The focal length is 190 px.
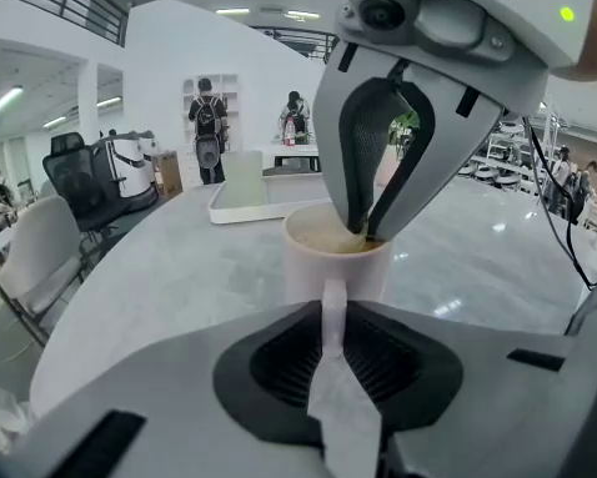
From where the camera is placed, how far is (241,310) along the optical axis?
18.9 cm

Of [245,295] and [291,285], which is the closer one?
[291,285]

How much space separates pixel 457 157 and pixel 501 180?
347.2 centimetres

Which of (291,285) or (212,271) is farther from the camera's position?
(212,271)

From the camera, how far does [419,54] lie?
0.049 metres

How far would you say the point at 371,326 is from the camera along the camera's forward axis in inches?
3.20

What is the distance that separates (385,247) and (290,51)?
3.893 m

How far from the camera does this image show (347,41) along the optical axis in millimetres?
65

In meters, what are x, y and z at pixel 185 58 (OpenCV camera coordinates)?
(-2.011, -2.816, 2.071)

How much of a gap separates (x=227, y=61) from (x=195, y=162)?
175.6 cm

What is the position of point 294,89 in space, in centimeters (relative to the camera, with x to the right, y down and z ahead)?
(-16.1, -255.1, 265.1)

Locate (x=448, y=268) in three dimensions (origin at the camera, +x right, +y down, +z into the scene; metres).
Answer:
(0.196, 0.047, 0.204)

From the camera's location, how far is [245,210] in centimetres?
33.4

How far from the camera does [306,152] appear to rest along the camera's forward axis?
3.795 feet

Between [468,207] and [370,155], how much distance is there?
466 mm

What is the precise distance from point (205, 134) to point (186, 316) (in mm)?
2763

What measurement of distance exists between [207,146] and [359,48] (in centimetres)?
285.6

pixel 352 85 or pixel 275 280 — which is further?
pixel 275 280

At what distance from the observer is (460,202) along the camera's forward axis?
39.3 cm

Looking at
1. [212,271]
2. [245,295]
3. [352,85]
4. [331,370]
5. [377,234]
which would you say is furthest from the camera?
[212,271]

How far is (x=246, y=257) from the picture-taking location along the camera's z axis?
262mm

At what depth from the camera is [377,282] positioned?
0.419ft

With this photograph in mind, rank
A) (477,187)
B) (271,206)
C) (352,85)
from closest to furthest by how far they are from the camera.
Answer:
(352,85) < (271,206) < (477,187)
